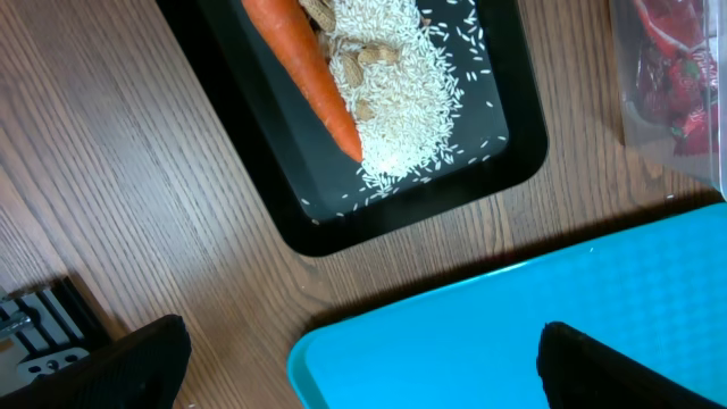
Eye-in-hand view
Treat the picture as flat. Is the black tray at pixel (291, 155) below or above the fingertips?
Above.

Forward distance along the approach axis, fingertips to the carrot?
171 mm.

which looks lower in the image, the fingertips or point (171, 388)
Point (171, 388).

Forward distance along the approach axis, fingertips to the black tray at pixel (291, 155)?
191 mm.

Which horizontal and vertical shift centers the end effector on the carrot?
Left by 50 mm, up by 76 mm.

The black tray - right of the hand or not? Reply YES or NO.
NO.

